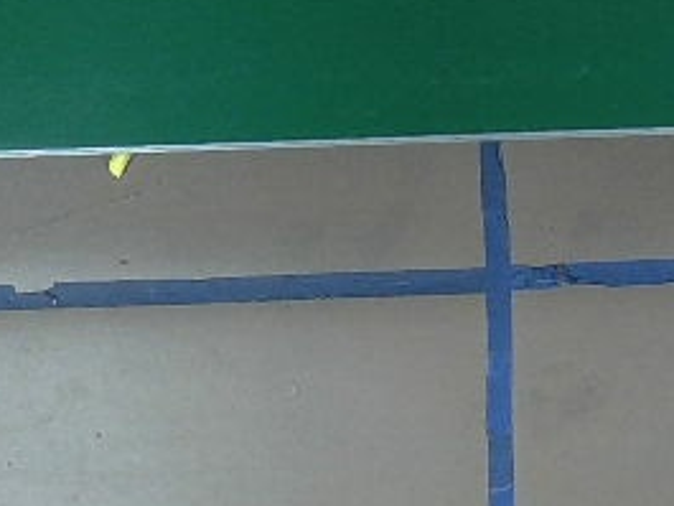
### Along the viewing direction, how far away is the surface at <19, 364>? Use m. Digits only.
0.476

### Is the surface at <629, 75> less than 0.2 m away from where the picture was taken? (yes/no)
No.

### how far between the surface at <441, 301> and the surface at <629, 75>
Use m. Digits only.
0.122

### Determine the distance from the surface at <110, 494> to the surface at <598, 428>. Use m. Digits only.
0.200

